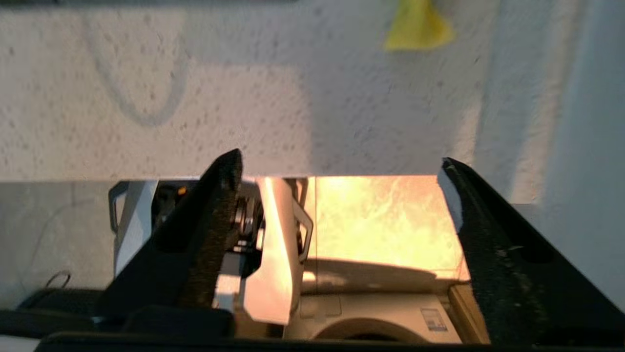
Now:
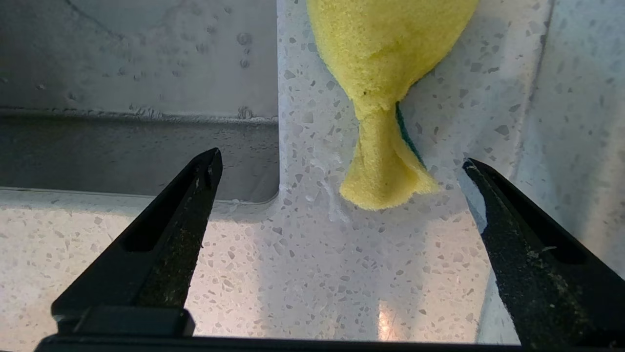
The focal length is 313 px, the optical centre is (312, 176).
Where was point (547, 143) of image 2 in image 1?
out of view
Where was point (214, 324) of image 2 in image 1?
[256, 121]
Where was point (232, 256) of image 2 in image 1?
[272, 47]
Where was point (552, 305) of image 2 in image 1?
on the gripper
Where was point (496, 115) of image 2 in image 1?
out of view
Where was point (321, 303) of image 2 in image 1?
[350, 88]
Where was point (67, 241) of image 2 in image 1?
[117, 47]
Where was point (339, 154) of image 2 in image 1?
out of view
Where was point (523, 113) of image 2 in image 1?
out of view
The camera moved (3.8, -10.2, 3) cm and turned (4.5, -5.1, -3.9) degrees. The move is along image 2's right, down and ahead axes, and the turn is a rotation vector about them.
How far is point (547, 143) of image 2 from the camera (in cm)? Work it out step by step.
Same point in image 1: out of view, so can't triangulate
Depth ≈ 11.2 cm
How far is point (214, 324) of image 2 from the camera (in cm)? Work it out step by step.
Same point in image 1: (256, 121)
Lens distortion: small
Corrected for the turn = (256, 121) rotated by (-4.5, 5.1, 3.9) degrees = (288, 144)
Disparity in y = 144 - 324 = -180 px
Pixels from centre = 144 - 176 = -32 px
Depth = (focal length × move down - pixels from centre × move ahead) / disparity = (313 × (-10.2) - (-32) × 3) / (-180) = (-3192.6 - (-96)) / (-180) = -3096.6 / (-180) = 17.2 cm
